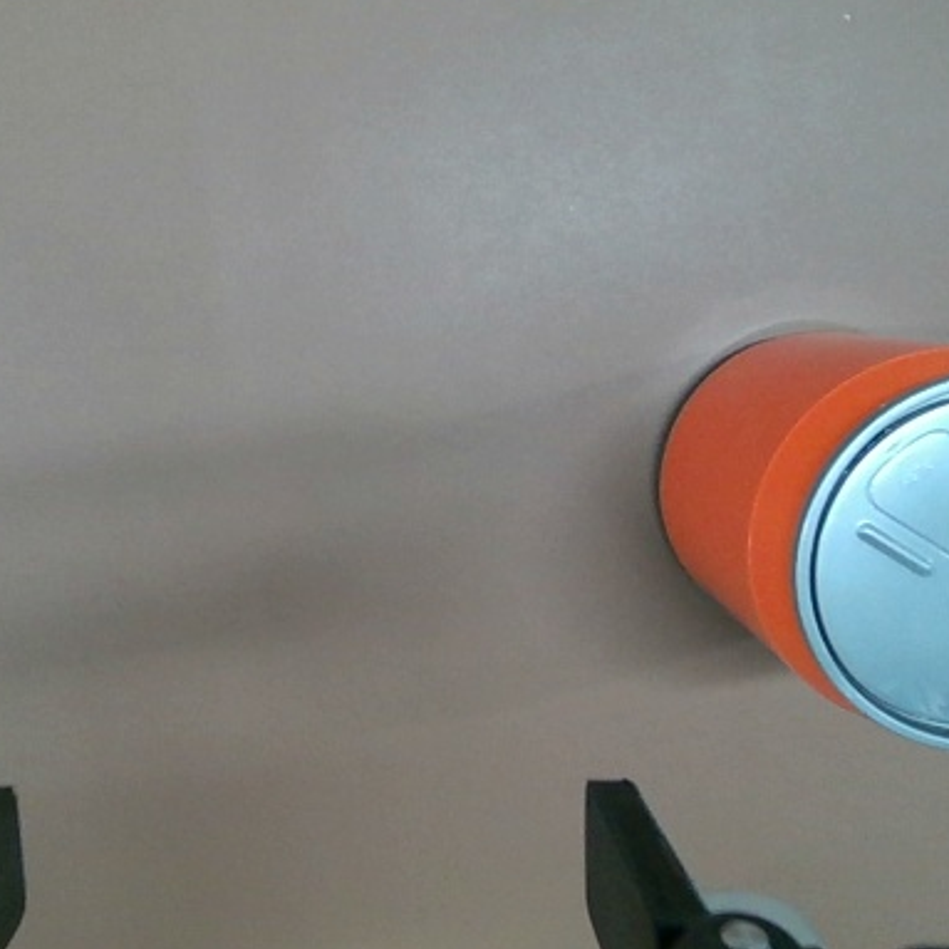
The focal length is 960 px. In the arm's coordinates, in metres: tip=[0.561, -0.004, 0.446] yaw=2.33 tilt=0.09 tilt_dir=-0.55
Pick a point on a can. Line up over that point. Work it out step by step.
Can: pixel (920, 516)
Going straight down, the gripper lands at: (402, 442)
Offset right in the picture ≈ 0.225 m
Offset up in the picture ≈ -0.005 m
Picture right, in the arm's axes = (cos(yaw), sin(yaw)) = (cos(2.33), sin(2.33)) = (-0.688, 0.725)
Picture up, in the arm's axes = (-sin(yaw), cos(yaw)) = (-0.725, -0.688)
Move = offset right · picture right + offset up · picture up = 0.225 · (-0.688, 0.725) + (-0.005) · (-0.725, -0.688) = (-0.151, 0.167) m
New position = tip + move = (0.561, -0.004) + (-0.151, 0.167) = (0.410, 0.163) m
Distance to move = √((-0.151)² + 0.167²) = 0.225 m
Already lined up (within 0.02 m)? 0.225 ≥ 0.02, so no
